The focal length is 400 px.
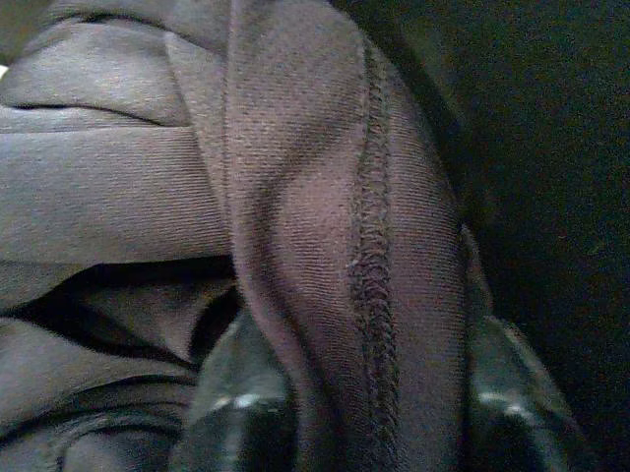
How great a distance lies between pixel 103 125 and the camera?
0.268 feet

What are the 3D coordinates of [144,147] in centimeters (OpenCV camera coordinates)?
(-3.4, -1.6, 7.7)

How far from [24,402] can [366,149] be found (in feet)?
0.297

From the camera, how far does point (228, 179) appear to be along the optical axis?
0.067 metres

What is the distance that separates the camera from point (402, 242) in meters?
0.063

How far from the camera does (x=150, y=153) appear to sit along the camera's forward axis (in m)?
0.077

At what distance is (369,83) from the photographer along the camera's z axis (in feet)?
0.223

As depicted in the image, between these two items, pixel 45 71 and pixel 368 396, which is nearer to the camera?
pixel 368 396

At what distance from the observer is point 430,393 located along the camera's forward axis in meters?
0.062

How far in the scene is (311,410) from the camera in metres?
0.062

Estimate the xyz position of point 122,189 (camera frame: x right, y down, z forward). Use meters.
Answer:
(-0.037, -0.008, 0.075)

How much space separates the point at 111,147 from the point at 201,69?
23mm

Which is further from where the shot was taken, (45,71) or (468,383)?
(45,71)

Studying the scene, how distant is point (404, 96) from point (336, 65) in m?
0.013

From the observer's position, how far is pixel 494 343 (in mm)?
64

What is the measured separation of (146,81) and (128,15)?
25 mm

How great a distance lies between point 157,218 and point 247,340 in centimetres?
3.0

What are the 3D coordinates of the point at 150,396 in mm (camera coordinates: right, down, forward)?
(-40, 39, 95)

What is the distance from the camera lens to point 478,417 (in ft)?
0.199

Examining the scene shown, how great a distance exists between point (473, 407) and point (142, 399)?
75mm
